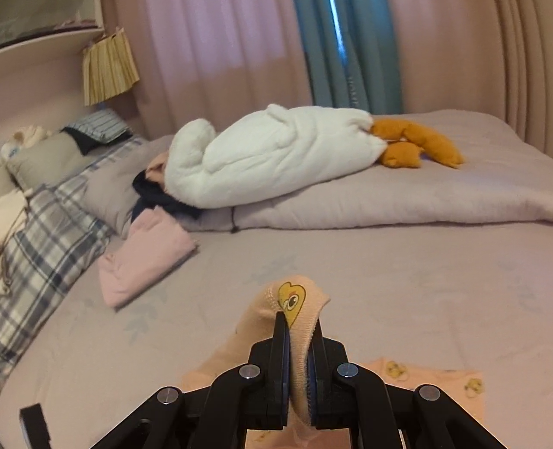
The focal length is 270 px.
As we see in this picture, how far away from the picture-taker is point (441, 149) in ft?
1.94

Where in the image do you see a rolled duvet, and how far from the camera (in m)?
(426, 205), 0.470 m

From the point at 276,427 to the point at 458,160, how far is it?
760 mm

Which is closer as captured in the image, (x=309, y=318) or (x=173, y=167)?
(x=309, y=318)

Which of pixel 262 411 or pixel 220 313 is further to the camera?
pixel 220 313

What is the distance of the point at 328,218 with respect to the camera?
54.9 centimetres

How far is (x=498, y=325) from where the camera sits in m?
0.26

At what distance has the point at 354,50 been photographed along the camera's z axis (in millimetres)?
921

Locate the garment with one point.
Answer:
[442,378]

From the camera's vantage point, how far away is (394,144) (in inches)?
24.88

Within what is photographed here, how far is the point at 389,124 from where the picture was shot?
24.32 inches

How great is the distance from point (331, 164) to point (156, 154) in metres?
0.71

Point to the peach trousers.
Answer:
[297, 300]

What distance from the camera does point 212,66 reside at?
111.2 cm

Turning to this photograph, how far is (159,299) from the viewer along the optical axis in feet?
1.58

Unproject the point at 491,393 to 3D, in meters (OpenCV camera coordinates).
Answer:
(0.250, 0.192, 0.185)

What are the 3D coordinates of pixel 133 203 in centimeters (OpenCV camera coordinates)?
(-45.2, -7.6, 75.5)

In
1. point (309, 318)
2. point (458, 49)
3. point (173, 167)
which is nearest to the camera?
point (309, 318)

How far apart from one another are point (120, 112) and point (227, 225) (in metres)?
1.18

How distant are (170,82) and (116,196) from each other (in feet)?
2.54
